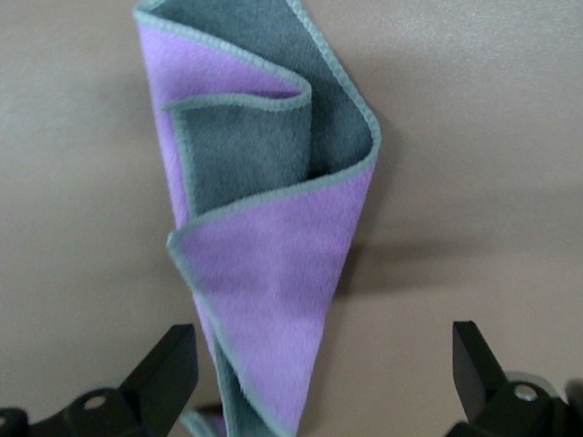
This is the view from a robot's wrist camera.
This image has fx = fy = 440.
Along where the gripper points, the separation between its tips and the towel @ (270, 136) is 5.4 centimeters.
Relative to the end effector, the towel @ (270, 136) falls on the left.
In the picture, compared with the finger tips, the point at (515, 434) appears lower.
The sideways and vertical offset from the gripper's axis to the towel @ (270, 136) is 2.9 centimeters left and 7.0 centimeters up.
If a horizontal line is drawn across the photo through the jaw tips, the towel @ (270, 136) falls above it.
